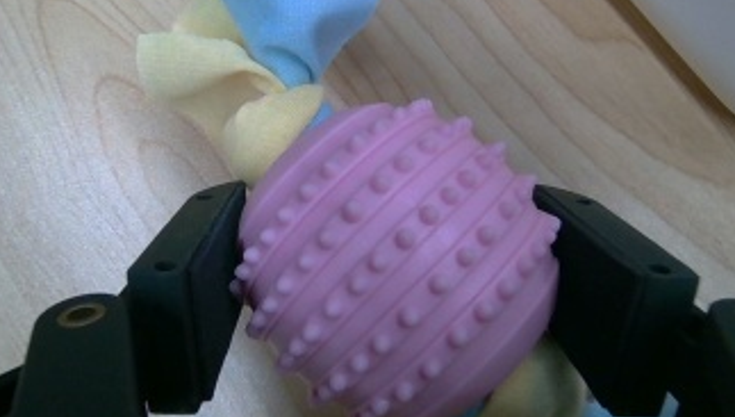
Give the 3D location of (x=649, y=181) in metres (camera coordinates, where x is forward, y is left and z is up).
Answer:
(0.139, -0.078, 0.008)

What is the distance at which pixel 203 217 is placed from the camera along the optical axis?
82 millimetres

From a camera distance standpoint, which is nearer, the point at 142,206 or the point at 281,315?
the point at 281,315

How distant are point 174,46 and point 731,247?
15.0 cm

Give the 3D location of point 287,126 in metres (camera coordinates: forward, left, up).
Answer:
(0.090, 0.015, 0.015)

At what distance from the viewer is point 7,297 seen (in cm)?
12.1

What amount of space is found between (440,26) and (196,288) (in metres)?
0.10

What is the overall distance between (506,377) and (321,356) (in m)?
0.03

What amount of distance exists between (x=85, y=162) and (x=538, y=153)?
121mm

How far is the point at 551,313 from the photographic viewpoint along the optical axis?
83 mm

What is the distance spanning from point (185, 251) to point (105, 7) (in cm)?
9.8

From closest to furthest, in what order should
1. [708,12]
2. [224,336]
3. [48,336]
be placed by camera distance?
[48,336], [224,336], [708,12]

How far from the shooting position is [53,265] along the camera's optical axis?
4.82 inches

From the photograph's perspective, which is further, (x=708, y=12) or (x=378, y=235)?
(x=708, y=12)

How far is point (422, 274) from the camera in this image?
0.07 m

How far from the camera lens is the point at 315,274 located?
7.5 centimetres

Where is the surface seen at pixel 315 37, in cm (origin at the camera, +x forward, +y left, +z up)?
(9.1, 1.0, 3.2)

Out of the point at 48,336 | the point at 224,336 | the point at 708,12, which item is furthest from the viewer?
the point at 708,12

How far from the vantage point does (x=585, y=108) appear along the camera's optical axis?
0.14m

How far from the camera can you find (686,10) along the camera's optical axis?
126 mm

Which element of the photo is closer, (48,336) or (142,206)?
(48,336)

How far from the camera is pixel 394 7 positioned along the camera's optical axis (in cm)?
14.0
